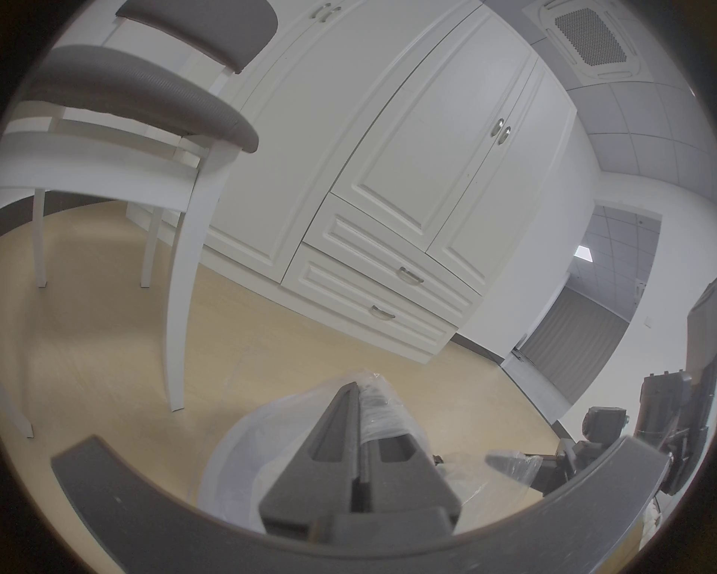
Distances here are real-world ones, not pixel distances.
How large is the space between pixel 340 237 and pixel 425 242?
309 millimetres

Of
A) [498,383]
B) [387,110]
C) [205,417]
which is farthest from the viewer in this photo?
[498,383]

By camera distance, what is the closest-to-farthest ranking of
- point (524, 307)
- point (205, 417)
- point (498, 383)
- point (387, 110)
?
point (205, 417)
point (387, 110)
point (498, 383)
point (524, 307)

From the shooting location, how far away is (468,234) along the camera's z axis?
68.0cm

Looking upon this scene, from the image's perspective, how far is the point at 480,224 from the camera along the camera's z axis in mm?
667

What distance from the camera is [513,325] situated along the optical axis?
169.8 cm

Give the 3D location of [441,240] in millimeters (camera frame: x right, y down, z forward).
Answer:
(311, -176, 677)

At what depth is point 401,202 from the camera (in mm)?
609

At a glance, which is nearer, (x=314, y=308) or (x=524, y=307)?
(x=314, y=308)

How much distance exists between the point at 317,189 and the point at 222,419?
637 mm

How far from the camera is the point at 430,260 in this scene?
0.696 m

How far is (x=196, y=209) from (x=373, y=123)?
609 millimetres

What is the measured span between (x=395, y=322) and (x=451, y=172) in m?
0.616

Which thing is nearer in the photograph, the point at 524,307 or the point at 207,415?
the point at 207,415

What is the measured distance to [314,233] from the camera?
24.05 inches

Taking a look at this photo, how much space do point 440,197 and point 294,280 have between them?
595 millimetres

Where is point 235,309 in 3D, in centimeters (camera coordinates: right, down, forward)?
(-38.7, 6.8, 54.9)

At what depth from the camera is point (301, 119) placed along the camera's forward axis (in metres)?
0.464

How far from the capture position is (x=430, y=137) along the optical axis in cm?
52.6

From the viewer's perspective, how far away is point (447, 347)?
4.609ft

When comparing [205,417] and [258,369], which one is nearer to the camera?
[205,417]

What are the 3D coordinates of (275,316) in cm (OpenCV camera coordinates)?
(-29.1, 10.0, 64.1)

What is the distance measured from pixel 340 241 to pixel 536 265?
1.957 m
